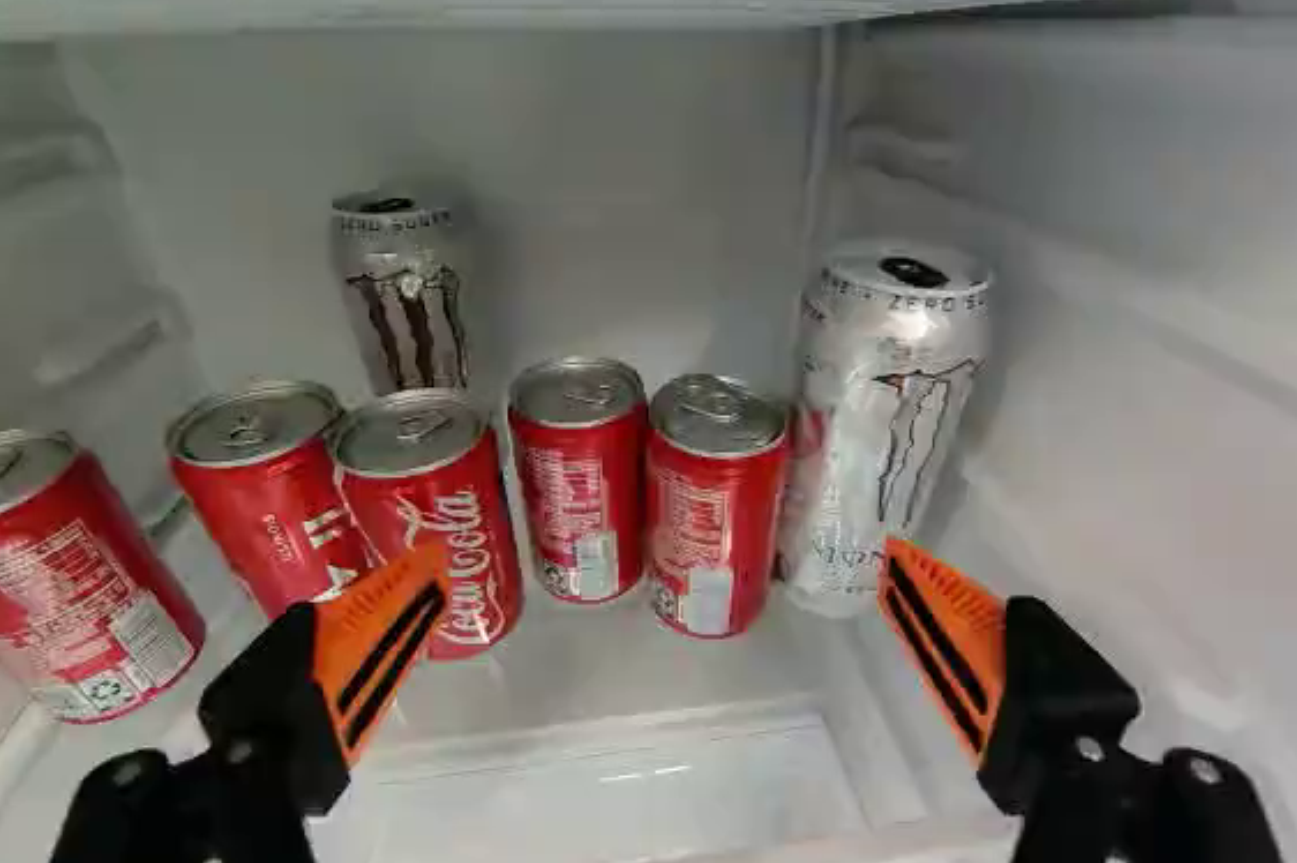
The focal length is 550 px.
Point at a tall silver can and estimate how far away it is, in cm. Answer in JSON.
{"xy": [887, 430], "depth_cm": 19.4}
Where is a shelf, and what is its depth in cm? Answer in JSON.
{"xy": [594, 792], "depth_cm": 36.6}
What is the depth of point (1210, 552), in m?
0.142
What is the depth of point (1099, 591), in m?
0.176
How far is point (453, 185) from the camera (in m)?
0.300
